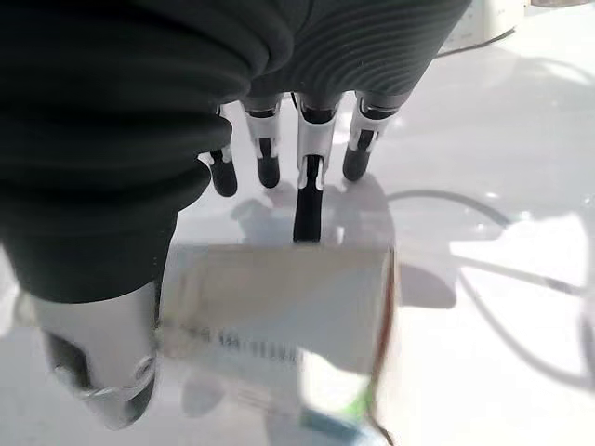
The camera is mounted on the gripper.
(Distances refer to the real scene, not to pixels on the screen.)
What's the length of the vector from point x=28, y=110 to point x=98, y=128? 8 millimetres
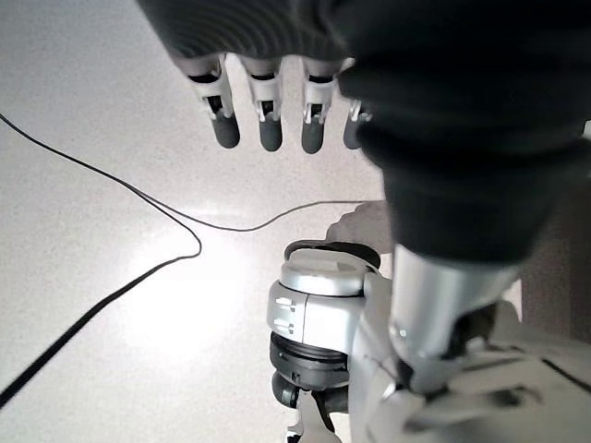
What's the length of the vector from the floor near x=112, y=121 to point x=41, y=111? 179 millimetres
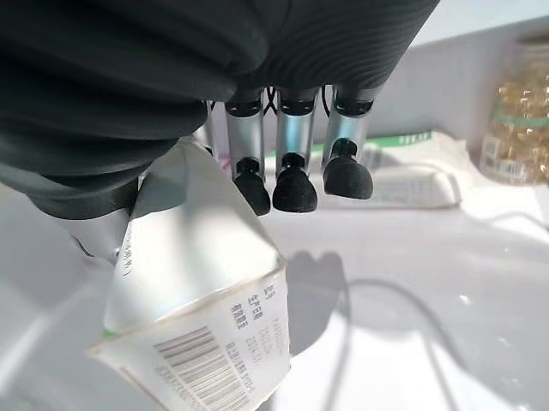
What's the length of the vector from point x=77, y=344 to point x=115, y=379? 57 millimetres
